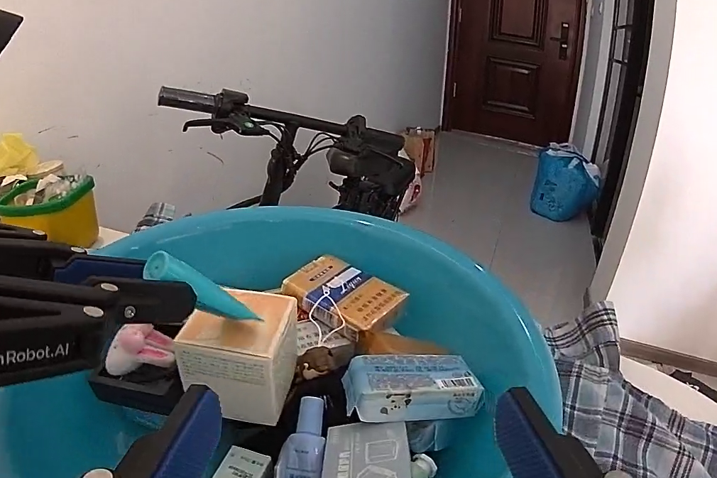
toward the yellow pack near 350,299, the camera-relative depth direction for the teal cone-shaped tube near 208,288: farther
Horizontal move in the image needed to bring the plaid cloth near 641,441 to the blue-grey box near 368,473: left.
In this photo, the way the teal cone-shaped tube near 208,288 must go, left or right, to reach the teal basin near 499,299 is right.
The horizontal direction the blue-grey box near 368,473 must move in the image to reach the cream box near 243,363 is left.
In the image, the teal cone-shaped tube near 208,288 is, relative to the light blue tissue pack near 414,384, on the left.
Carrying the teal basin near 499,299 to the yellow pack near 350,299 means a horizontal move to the left in the frame.
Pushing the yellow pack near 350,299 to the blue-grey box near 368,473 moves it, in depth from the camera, closer
